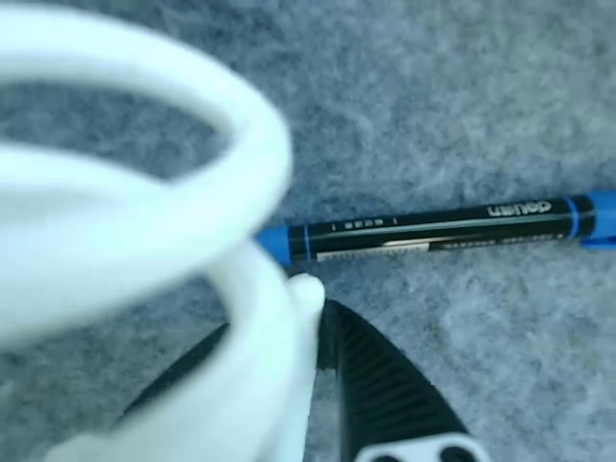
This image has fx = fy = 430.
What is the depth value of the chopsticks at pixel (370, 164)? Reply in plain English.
I'd need a view that shows the chopsticks, and this one doesn't.

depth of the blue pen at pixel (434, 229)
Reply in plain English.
11.0 cm, roughly.

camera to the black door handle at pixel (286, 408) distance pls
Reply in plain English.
I'd need a view that shows the black door handle, and this one doesn't.

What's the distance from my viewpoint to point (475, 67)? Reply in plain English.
11.2 cm or so.

